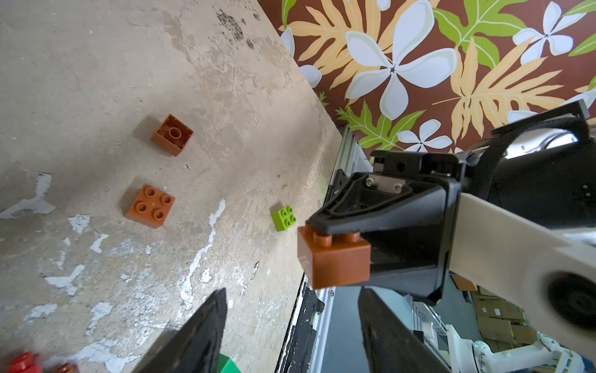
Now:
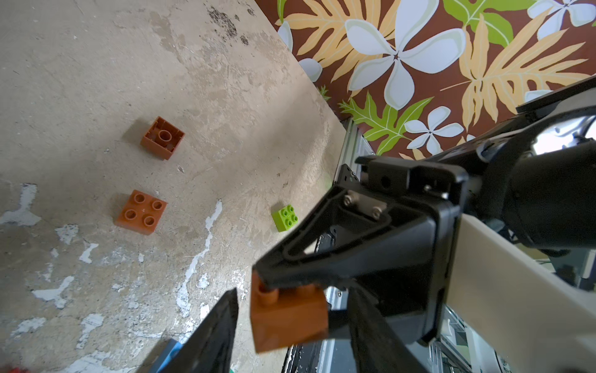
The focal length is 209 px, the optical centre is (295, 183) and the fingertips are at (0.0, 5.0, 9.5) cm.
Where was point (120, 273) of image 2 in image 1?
[128, 264]
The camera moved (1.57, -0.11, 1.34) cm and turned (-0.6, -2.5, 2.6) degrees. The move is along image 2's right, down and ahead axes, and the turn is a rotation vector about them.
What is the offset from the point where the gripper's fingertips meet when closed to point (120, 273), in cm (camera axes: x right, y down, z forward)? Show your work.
In image 1: (128, 264)
Lens distortion: small
With the camera's turn undone = (128, 264) rotated by (0.6, 2.5, -2.6) degrees = (147, 266)
Disparity in x = 147 - 120 = 27 px
Pixels from centre = 147 - 295 = -148 px
Depth = (focal length * move right - pixels from centre * move ahead) / disparity = (209 * 1.57 - (-148) * 1.34) / 27 = (328.13 - (-198.32)) / 27 = 526.45 / 27 = 19.5 cm
Right of the camera ≈ -16.4 cm
Down from the camera ≈ 7.9 cm
Offset = (right, down, depth) - fingertips = (-16.4, 7.9, 19.5) - (0.0, 5.0, 9.5) = (-16.4, 2.9, 10.0) cm
Would the fingertips close on that exact spot? no
